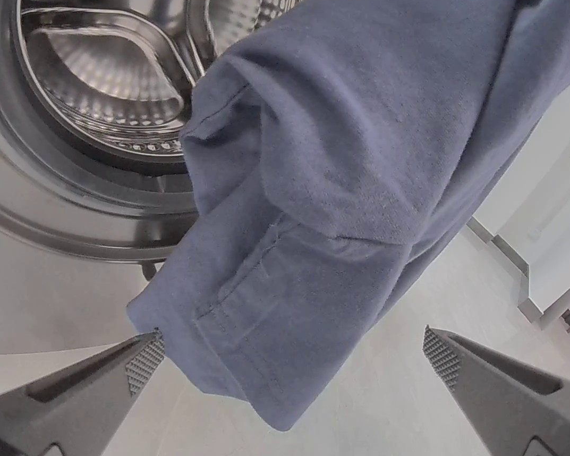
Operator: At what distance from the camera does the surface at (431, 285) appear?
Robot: 106.4 centimetres.
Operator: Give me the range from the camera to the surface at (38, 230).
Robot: 19.3 centimetres.
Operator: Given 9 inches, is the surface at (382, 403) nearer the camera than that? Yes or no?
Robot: No.
